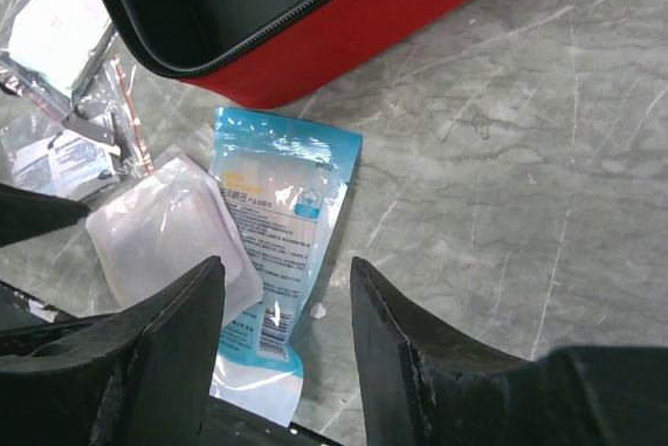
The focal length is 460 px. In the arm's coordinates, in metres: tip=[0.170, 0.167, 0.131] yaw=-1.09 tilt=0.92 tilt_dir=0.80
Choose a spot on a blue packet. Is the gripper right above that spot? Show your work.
Blue packet: pixel (282, 170)
Spot straight below the gripper: (376, 237)
Offset right in the picture: about -0.054 m
Offset up in the picture: about 0.039 m
Picture right, in the arm's axes = (cos(yaw), sin(yaw)) = (cos(-1.09), sin(-1.09)) = (0.462, -0.887)
Picture up, in the arm's axes = (-sin(yaw), cos(yaw)) = (0.887, 0.462)
Move = offset right * picture right + offset up * picture up = -0.054 * (0.462, -0.887) + 0.039 * (0.887, 0.462) = (0.010, 0.066) m
New position = tip + move = (0.170, 0.167) + (0.010, 0.066) = (0.180, 0.233) m
Length of the move = sqrt(0.010^2 + 0.066^2) = 0.067 m
Lined up (within 0.02 m)? 0.067 >= 0.02, so no
